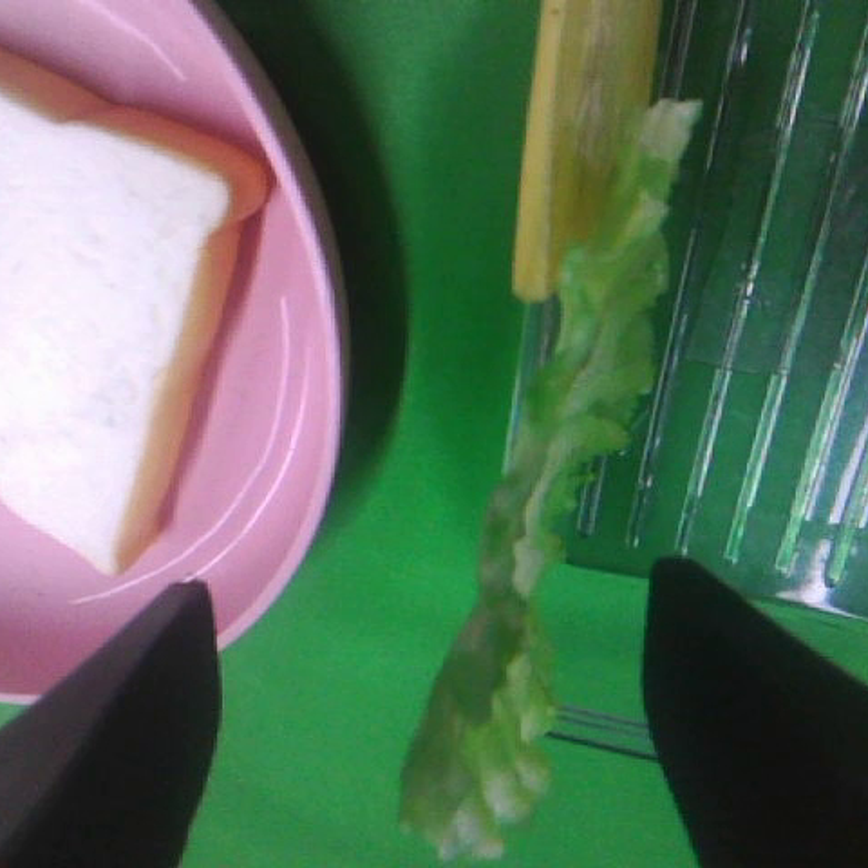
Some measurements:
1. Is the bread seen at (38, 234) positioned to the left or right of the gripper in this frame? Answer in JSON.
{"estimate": "left"}
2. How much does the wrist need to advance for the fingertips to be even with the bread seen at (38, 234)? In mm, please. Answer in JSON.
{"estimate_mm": 90}
